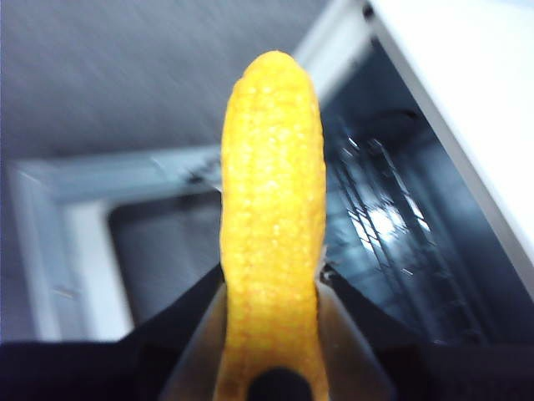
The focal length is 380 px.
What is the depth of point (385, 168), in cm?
39.8
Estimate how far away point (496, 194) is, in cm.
16.6
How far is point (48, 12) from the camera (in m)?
0.332
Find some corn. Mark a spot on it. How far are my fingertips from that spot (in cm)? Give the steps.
Where the fingertips would meet: pixel (273, 272), depth ≈ 13.4 cm
Corn: pixel (273, 162), depth ≈ 10.4 cm
Forward = object depth − fingertip depth = 10.4 − 13.4 = -3.0 cm
Right of the fingertips ≈ 0.0 cm
Down from the fingertips ≈ -3.6 cm
Distance = √(forward² + right² + down²) = √((-3.0)² + 0.0² + (-3.6)²) = 4.7 cm
